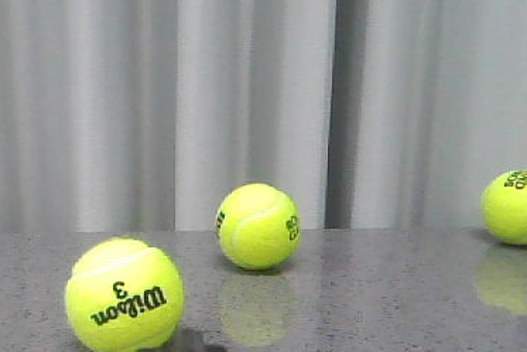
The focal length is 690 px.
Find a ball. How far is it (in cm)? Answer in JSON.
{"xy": [123, 287], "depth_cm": 37.2}
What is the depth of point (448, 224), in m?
0.705
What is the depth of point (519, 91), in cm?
65.5
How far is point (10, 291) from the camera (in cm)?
51.4
